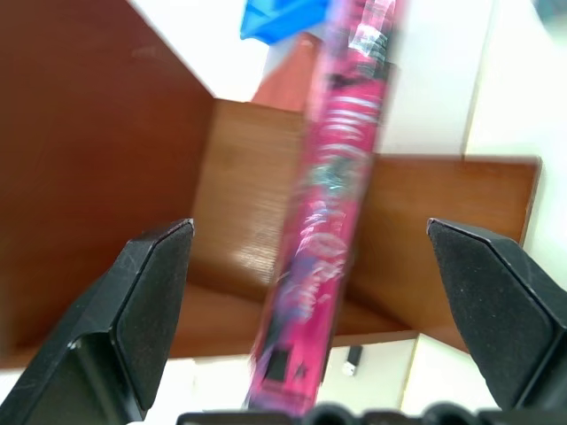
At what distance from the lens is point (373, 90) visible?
0.14m

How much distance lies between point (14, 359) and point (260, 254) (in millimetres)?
190

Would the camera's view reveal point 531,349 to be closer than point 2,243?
Yes

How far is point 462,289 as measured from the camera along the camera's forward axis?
8.6cm

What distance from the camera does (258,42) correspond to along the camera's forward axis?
65.4 cm

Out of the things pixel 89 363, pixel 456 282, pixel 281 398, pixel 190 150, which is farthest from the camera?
pixel 190 150

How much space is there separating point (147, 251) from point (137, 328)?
0.66 inches

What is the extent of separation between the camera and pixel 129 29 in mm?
183

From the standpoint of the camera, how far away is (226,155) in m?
0.31

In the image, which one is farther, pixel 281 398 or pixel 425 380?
pixel 425 380

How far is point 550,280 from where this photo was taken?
0.224 ft

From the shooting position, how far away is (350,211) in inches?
5.31

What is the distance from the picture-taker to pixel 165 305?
0.08 meters

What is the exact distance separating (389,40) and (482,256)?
0.326 ft

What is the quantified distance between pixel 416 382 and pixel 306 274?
0.26 metres

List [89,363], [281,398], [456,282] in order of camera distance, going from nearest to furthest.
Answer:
[89,363] < [456,282] < [281,398]

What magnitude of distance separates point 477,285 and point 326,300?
0.06 meters

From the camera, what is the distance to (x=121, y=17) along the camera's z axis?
0.17 metres

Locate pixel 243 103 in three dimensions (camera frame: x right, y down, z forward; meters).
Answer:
(-0.036, -0.098, 0.310)

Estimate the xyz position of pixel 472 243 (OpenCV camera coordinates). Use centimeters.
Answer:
(4.5, 0.7, 8.3)

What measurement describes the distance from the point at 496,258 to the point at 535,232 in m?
0.25

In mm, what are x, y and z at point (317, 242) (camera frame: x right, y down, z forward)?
(13, 11, 133)

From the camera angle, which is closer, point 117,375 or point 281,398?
point 117,375
